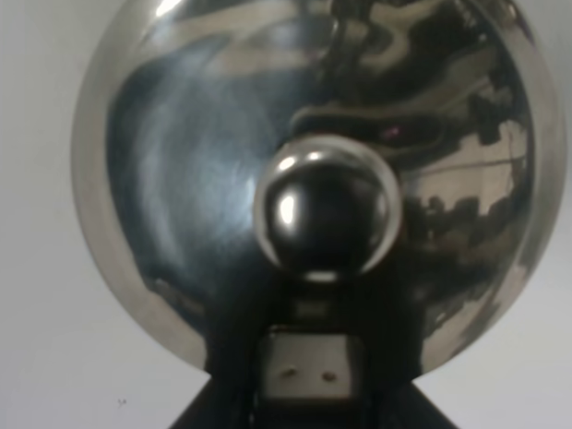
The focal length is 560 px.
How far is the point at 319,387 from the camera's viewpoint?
95 millimetres

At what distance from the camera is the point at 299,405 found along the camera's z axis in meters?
0.090

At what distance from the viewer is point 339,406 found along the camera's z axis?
89 mm

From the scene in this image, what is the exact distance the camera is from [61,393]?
0.299m

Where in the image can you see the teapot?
(315, 134)

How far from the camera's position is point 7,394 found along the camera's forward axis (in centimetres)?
29.9

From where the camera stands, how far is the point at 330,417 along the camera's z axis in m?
0.087

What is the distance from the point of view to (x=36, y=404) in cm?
30.0
